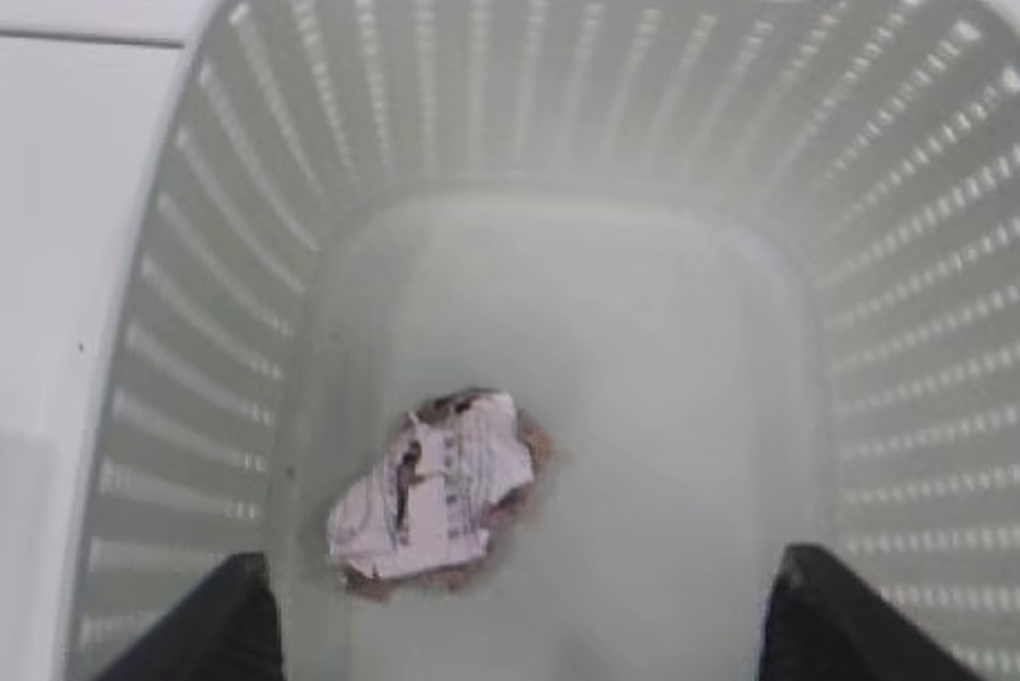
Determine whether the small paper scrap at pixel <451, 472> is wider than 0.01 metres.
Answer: yes
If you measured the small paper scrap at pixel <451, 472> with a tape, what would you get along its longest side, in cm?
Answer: 4.7 centimetres
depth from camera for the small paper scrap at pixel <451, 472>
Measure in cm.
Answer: 22.6 centimetres
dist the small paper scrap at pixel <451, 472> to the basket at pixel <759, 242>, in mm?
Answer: 99 millimetres
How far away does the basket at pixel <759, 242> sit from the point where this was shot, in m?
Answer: 0.269 metres
